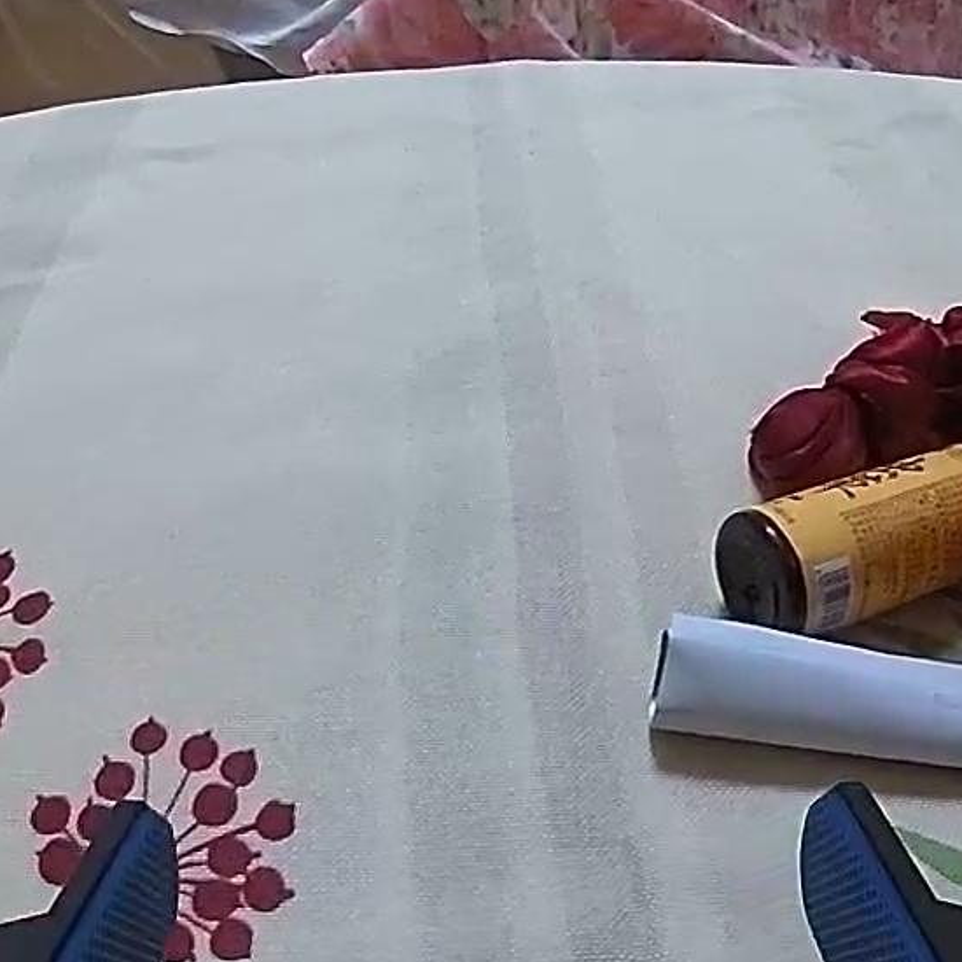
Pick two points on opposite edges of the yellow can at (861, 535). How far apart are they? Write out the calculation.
True span ≈ 2.2 cm
Opposite edges: (843, 479), (885, 611)
Span in the image = √((885 - 843)² + (611 - 479)²) = 139 px
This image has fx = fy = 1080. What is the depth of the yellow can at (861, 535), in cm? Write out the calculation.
Depth = focal length × true span / span in the image = 1080 × 2.2 / 139 = 17.1 cm
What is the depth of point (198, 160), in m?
0.303
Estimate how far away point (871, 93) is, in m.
0.345
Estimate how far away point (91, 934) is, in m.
0.091
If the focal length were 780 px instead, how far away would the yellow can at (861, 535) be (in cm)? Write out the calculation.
Depth = focal length × true span / span in the image = 780 × 2.2 / 139 = 12.3 cm
